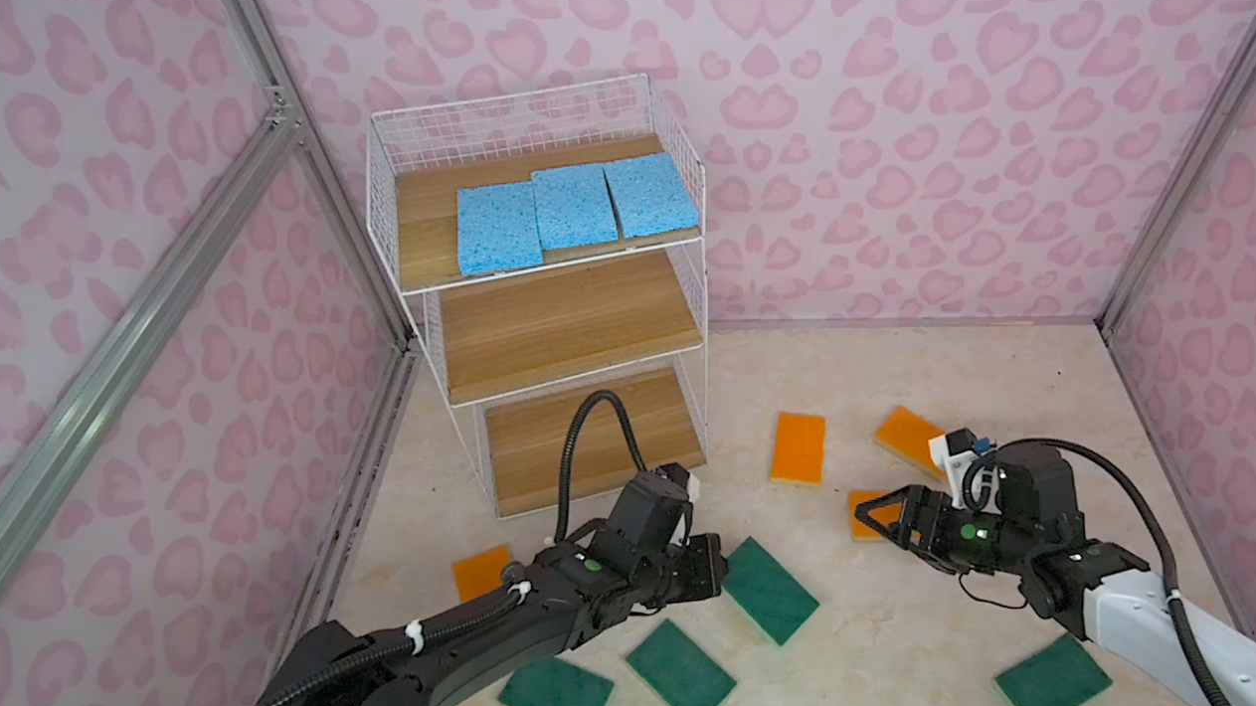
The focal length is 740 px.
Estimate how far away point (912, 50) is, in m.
0.933
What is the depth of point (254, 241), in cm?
91.0
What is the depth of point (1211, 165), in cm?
100.7
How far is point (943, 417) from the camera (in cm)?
111.5
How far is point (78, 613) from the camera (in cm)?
66.1
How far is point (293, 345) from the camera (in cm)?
99.6
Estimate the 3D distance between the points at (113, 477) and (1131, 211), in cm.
130.4
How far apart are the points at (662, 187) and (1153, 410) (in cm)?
87.7
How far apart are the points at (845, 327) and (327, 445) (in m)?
0.818
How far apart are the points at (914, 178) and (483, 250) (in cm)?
64.4
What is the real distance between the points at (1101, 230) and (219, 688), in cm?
131.8
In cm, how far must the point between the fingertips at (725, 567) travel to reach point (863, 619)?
19.0
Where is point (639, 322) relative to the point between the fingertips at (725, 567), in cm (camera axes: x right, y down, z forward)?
-10.2, -28.9, 1.9
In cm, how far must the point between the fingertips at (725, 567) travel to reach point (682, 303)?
31.8
